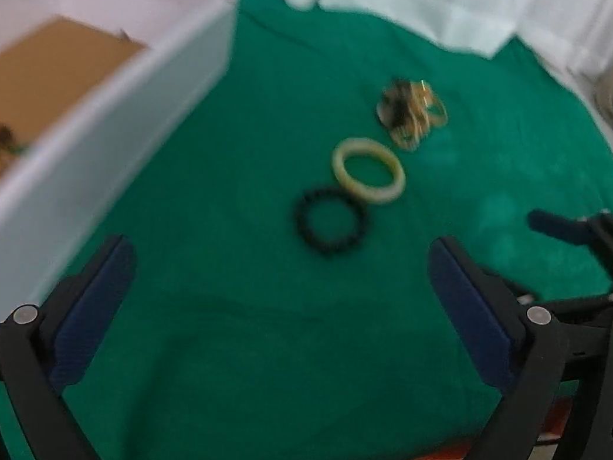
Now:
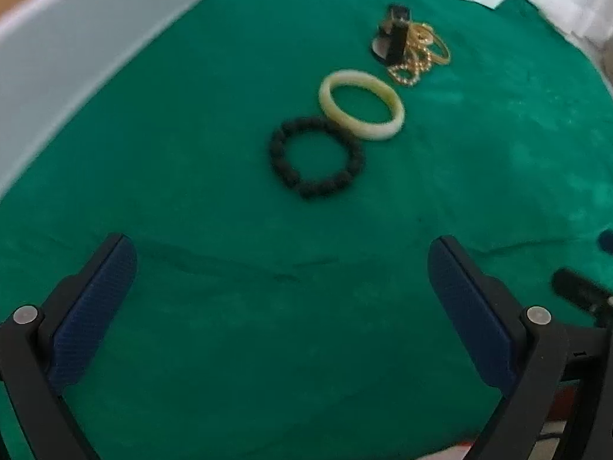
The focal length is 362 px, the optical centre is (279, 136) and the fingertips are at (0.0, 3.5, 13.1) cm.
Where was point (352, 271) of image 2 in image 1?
[363, 313]
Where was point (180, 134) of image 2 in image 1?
[219, 204]
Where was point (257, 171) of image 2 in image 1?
[284, 235]
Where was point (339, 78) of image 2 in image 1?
[349, 148]
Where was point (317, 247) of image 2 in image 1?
[334, 295]
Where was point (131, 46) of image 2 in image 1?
[169, 122]
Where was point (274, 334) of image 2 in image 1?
[303, 362]
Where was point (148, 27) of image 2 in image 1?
[181, 100]
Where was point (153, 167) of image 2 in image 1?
[198, 234]
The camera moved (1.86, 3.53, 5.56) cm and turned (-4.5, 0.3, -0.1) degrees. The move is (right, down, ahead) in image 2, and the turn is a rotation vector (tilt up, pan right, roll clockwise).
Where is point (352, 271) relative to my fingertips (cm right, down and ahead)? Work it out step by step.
Match in image 1: (363, 313)
Lens distortion: too large to triangulate
Depth ≈ 20.5 cm
Right of the camera ≈ 4.4 cm
Down from the camera ≈ 8.2 cm
From the fingertips = (right, down, depth) - fingertips = (4.4, 8.2, 20.5) - (0.0, 3.5, 13.1) = (4.4, 4.7, 7.4) cm
Is that point where the fingertips would close? no
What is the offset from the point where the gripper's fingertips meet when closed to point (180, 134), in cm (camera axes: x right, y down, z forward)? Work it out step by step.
Match in image 1: (219, 204)
Lens distortion: small
Corrected for the turn = (219, 204) rotated by (4.5, -0.3, 0.1) degrees = (218, 175)
Disparity in y = 175 - 134 = 41 px
Pixels from centre = 175 - 136 = 39 px
Depth = (focal length * move down - pixels from centre * move ahead) / disparity = (362 * 3.53 - 39 * 5.56) / 41 = (1277.86 - 216.84) / 41 = 1061.02 / 41 = 25.9 cm
Right of the camera = (x - centre x) * depth / focal length = (180 - 279) * 25.9 / 362 = -7.1 cm
Down from the camera = (y - centre y) * depth / focal length = (134 - 136) * 25.9 / 362 = -0.1 cm
From the fingertips = (right, down, depth) - fingertips = (-7.1, -0.1, 25.9) - (0.0, 3.5, 13.1) = (-7.1, -3.6, 12.8) cm
Is that point where the fingertips would close? no
